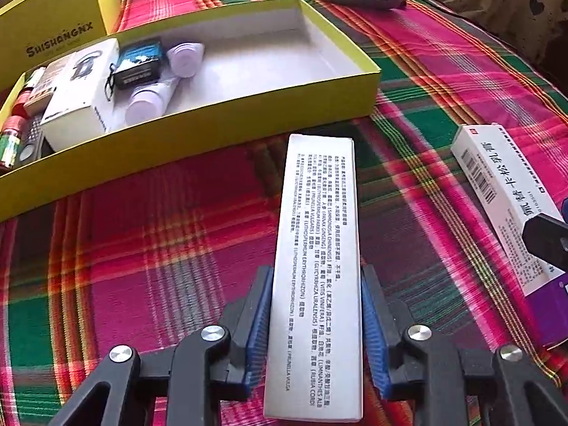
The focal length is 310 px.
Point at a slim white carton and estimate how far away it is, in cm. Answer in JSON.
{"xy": [317, 272], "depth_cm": 10.8}
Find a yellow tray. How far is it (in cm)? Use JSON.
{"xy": [198, 136], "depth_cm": 15.5}
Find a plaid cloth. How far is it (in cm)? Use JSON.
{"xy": [117, 242], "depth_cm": 13.1}
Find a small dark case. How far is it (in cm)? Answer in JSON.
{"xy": [140, 70], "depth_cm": 19.3}
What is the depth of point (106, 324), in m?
0.107
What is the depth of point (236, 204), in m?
0.150
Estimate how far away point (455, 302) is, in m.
0.127
